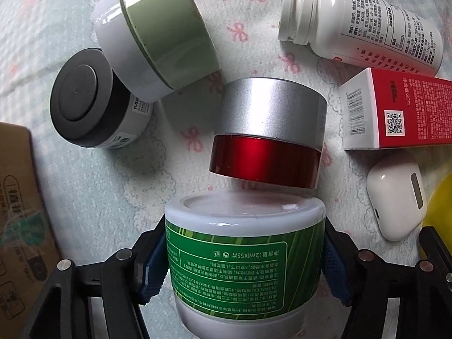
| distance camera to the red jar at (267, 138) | 8.3 cm |
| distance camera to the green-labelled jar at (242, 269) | 6.0 cm |
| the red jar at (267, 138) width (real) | 4.7 cm |
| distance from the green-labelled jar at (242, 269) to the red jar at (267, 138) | 4.7 cm |
